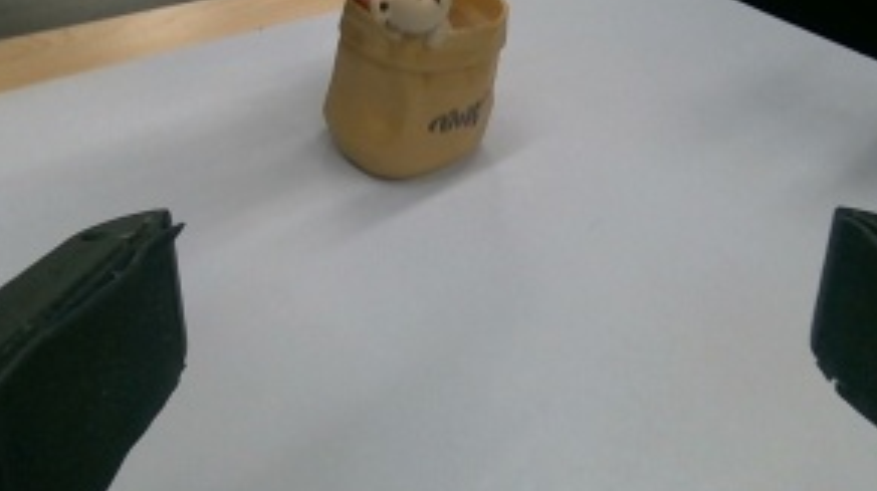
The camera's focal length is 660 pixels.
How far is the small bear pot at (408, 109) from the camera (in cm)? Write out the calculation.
True size ≈ 7.6 cm
Edges: (336, 60), (493, 91)
Apparent size = √((493 - 336)² + (91 - 60)²) = 160 px
Depth = focal length · true size / apparent size = 660 · 7.6 / 160 = 31.4 cm
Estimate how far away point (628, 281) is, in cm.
28.9
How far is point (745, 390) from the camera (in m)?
0.25
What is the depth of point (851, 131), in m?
0.42
